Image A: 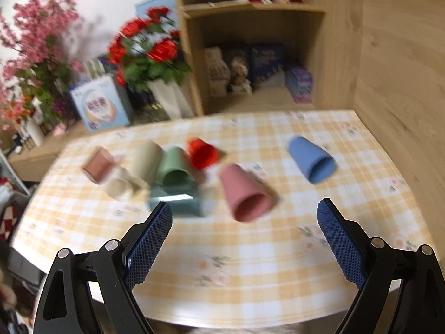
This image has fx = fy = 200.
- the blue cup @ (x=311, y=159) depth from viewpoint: 376 millimetres
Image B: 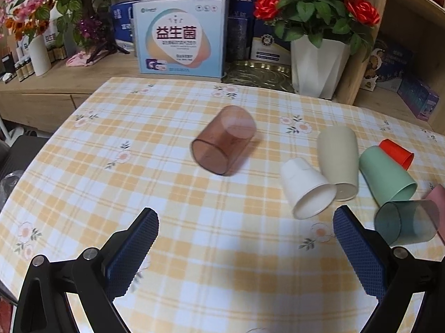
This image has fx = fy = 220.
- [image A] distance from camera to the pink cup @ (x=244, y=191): 319 millimetres
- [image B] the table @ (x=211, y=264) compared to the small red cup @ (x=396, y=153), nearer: the table
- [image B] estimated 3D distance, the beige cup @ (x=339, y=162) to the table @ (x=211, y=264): 222 millimetres
